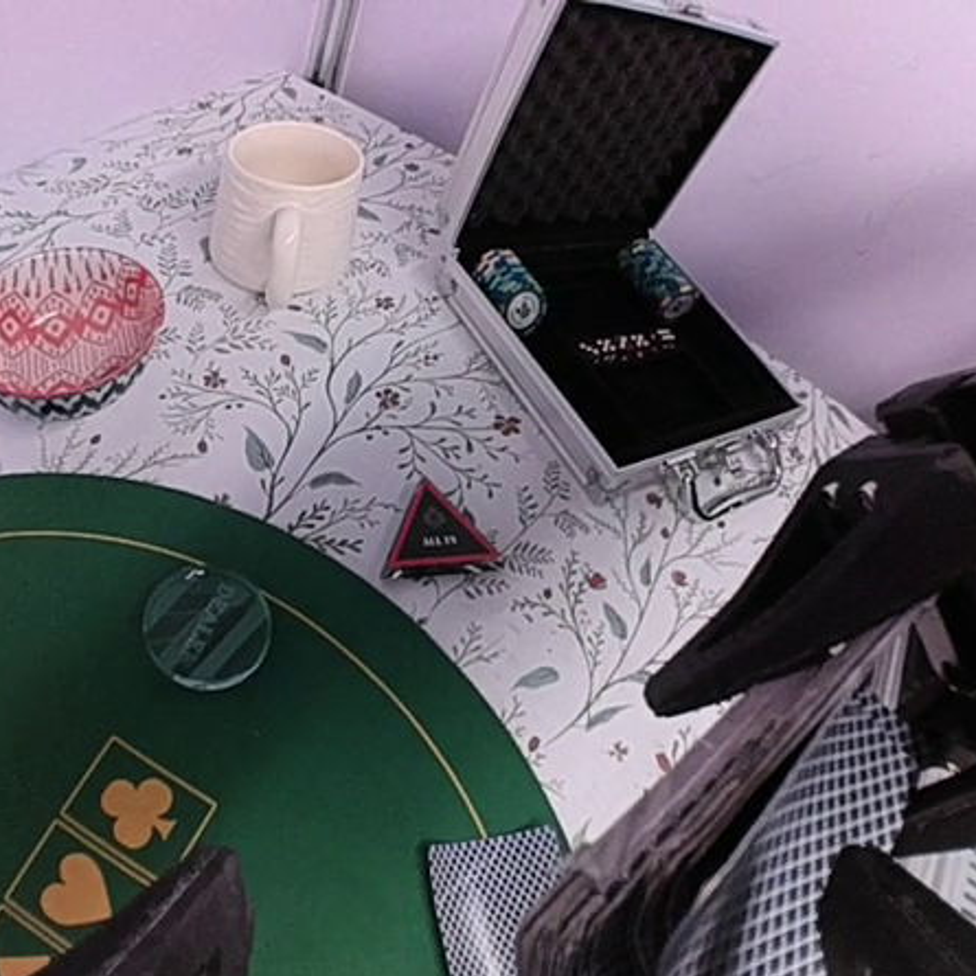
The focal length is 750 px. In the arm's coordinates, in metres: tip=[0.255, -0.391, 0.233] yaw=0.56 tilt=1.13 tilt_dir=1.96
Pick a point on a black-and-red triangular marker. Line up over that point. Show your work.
Black-and-red triangular marker: at (439, 542)
Going straight down, the gripper lands at: (535, 895)
Gap right in the image ≈ 0.026 m (measured parallel to the ground, though from here the point appears left of the landing spot)
Gap up in the image ≈ 0.209 m
Image right, in the arm's axes = (cos(yaw), sin(yaw)) = (cos(0.56), sin(0.56)) = (0.847, 0.531)
Image up, in the arm's axes = (-sin(yaw), cos(yaw)) = (-0.531, 0.847)
Move = gap right · image right + gap up · image up = 0.026 · (0.847, 0.531) + 0.209 · (-0.531, 0.847) = (-0.089, 0.191) m
New position = tip + move = (0.255, -0.391) + (-0.089, 0.191) = (0.166, -0.200) m
Length of the move = √((-0.089)² + 0.191²) = 0.211 m
Lined up before moving (within 0.02 m)? 0.211 ≥ 0.02, so no
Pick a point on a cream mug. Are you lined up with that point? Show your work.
Cream mug: at (292, 213)
Going straight down, the gripper lands at: (535, 895)
Gap right in the image ≈ -0.098 m
Gap up in the image ≈ 0.369 m
Image right, in the arm's axes = (cos(yaw), sin(yaw)) = (cos(0.56), sin(0.56)) = (0.847, 0.531)
Image up, in the arm's axes = (-sin(yaw), cos(yaw)) = (-0.531, 0.847)
Move = gap right · image right + gap up · image up = -0.098 · (0.847, 0.531) + 0.369 · (-0.531, 0.847) = (-0.279, 0.261) m
New position = tip + move = (0.255, -0.391) + (-0.279, 0.261) = (-0.024, -0.130) m
Length of the move = √((-0.279)² + 0.261²) = 0.382 m
Lined up (within 0.02 m)? 0.382 ≥ 0.02, so no
